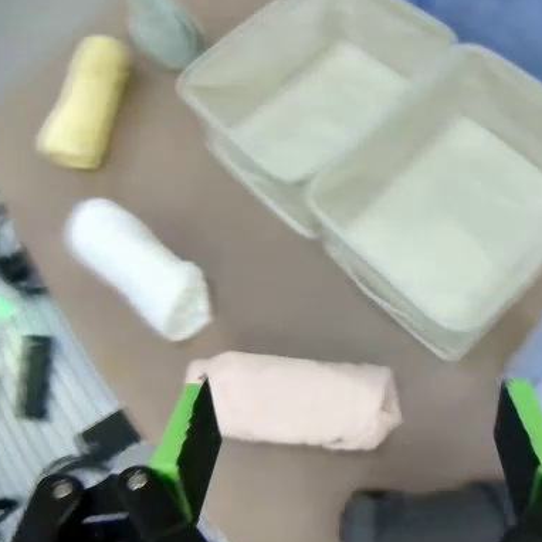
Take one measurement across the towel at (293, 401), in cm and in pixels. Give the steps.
True span: about 9.0 cm
Opposite edges: (289, 443), (298, 359)
Apparent span = sqrt((298 - 289)^2 + (443 - 359)^2) = 84 px
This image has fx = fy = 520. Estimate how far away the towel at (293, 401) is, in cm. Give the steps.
Distance = focal length * true span / apparent span = 520 * 9.0 / 84 = 55.7 cm
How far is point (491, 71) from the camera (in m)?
0.571
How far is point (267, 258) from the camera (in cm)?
64.3
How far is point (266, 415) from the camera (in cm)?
50.6
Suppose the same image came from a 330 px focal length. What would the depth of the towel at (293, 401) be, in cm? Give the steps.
Distance = focal length * true span / apparent span = 330 * 9.0 / 84 = 35.4 cm
